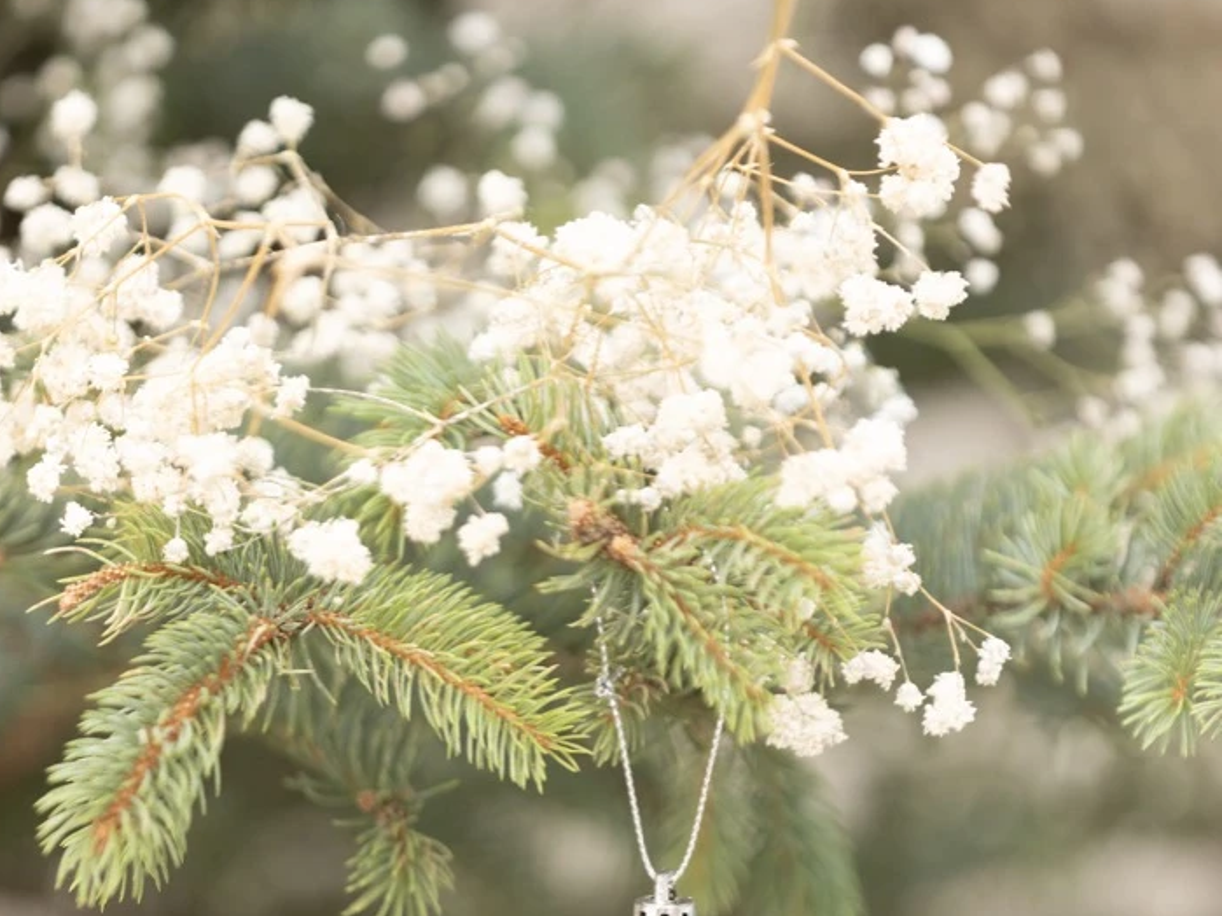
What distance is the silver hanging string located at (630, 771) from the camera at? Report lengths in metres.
0.542 metres
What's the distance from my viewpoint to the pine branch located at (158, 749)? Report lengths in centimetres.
49.8 centimetres
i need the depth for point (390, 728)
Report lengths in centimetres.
58.0 centimetres
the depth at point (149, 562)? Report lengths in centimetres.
50.5 centimetres
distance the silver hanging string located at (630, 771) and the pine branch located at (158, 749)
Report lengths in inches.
3.7 inches
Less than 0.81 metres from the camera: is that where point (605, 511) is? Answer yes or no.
yes
